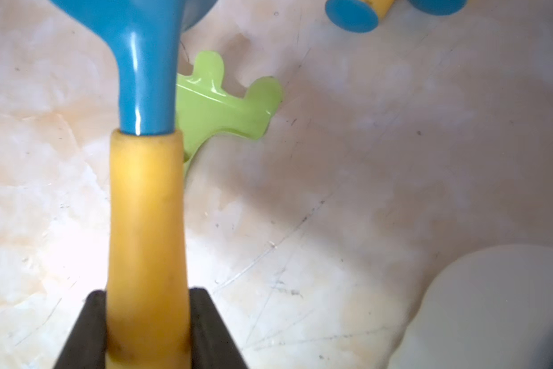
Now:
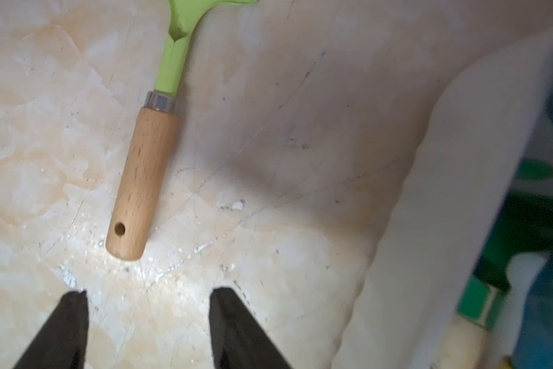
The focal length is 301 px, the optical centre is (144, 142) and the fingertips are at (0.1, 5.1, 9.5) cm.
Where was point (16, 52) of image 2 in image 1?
[14, 132]
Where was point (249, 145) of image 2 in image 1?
[237, 278]
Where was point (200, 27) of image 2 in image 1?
[202, 149]
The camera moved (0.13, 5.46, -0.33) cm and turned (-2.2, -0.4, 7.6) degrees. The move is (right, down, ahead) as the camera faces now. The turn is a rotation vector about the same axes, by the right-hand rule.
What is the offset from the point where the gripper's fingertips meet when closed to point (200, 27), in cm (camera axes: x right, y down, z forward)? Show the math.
Same point in image 1: (202, 149)
Lens distortion: small, but non-square pixels can throw off triangulation
Depth by eye ≈ 17.6 cm
Right of the camera ≈ 3.3 cm
Down from the camera ≈ -6.3 cm
Offset = (right, down, depth) − fingertips = (3.3, -6.3, 17.6) − (0.1, 5.1, 9.5) = (3.2, -11.4, 8.1) cm
If I closed now, would that point be between the fingertips? no
